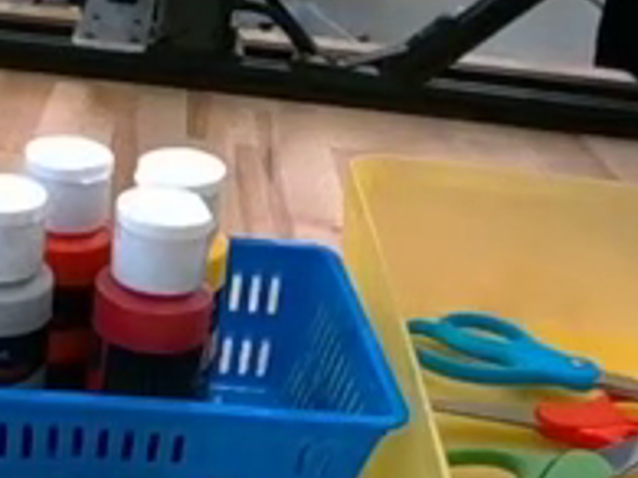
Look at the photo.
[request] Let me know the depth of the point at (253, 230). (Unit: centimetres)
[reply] Roughly 54.3 cm from the viewpoint.
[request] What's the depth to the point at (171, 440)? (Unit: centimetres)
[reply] Maybe 28.7 cm.
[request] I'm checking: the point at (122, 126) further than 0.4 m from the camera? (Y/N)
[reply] Y
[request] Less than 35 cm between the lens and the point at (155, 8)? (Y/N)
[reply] N
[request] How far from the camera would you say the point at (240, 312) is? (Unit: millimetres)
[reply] It's roughly 393 mm from the lens.
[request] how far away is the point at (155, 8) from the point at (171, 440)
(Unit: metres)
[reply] They're about 0.514 m apart.
